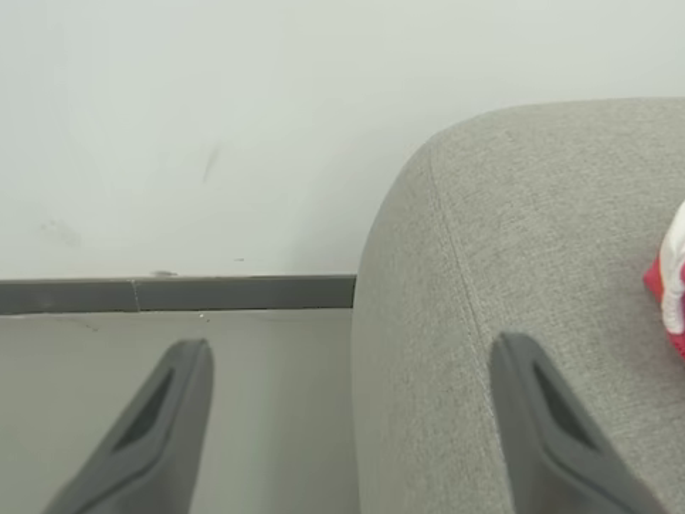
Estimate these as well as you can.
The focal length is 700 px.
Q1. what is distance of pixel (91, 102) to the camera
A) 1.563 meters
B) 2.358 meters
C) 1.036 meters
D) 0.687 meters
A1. D) 0.687 meters

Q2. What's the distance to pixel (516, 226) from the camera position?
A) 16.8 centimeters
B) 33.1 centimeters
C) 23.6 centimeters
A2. B) 33.1 centimeters

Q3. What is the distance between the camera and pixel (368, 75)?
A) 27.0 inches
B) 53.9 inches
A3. A) 27.0 inches

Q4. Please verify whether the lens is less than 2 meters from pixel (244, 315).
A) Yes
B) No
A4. A) Yes

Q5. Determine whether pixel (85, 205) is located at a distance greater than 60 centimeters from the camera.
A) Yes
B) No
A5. A) Yes

